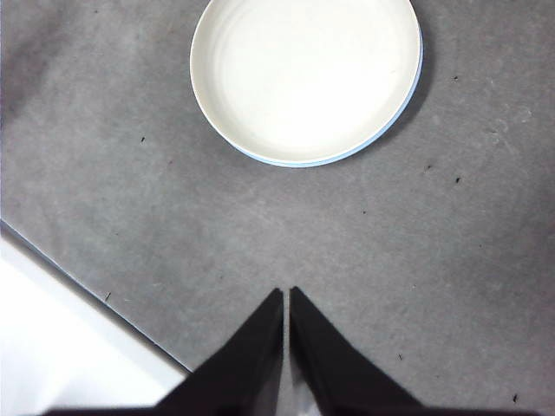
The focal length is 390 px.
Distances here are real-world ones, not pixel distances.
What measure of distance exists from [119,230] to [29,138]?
165 mm

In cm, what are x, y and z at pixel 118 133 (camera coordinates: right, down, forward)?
(-17.3, -7.7, 41.0)

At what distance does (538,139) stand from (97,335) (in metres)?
0.415

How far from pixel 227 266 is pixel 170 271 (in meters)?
0.056

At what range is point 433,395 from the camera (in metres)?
0.291

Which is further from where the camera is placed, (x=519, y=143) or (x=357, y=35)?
(x=357, y=35)

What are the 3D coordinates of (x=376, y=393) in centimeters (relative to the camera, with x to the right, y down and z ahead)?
(1.6, 3.3, 6.9)

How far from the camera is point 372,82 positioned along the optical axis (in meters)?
0.347

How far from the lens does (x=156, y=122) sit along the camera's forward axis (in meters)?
0.402

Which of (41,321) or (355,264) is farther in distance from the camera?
(41,321)

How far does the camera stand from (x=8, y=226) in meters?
0.419

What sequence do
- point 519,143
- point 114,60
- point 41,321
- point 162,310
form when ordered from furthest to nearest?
point 114,60
point 41,321
point 162,310
point 519,143

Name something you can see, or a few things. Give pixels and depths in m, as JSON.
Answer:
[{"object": "white plate", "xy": [305, 77], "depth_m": 0.366}]

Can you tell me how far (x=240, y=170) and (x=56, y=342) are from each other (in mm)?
239

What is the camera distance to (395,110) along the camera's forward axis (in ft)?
1.045

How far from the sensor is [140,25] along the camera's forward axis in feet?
1.425

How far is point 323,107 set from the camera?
35.4 centimetres

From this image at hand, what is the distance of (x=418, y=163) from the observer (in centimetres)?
32.8
